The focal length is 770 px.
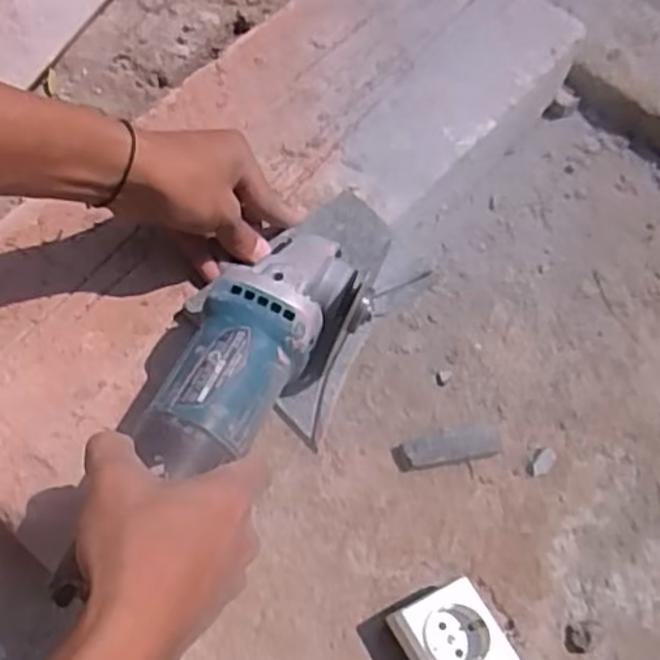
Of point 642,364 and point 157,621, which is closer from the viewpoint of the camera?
point 157,621

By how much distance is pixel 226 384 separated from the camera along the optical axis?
1.302 ft

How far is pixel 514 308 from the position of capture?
2.229 ft

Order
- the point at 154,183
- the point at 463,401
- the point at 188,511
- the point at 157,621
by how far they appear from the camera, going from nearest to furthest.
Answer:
1. the point at 157,621
2. the point at 188,511
3. the point at 154,183
4. the point at 463,401

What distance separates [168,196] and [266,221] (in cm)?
9.9

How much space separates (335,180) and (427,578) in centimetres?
29.4

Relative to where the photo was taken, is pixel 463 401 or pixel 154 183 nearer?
pixel 154 183

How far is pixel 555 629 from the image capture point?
0.549m

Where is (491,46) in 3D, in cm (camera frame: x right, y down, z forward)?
(12.5, -22.6, 66.7)

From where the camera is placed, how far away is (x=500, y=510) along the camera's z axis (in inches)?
23.17

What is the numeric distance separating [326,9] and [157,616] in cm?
52.8

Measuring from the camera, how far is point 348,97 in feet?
2.034

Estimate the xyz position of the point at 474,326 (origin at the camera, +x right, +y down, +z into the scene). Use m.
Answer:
(0.115, -0.001, 0.663)

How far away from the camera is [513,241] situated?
70.9 centimetres

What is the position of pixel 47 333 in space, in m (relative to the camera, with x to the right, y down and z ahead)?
(-0.184, 0.002, 0.482)

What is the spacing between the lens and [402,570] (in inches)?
21.69

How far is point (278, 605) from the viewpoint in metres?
0.521

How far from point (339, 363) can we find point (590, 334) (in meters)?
0.281

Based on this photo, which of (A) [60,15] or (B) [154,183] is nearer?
(B) [154,183]

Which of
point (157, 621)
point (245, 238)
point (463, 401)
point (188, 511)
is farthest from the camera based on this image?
point (463, 401)

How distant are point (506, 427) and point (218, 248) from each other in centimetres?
27.2

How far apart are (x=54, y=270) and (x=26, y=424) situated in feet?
0.368

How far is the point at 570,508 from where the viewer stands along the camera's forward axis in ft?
1.967
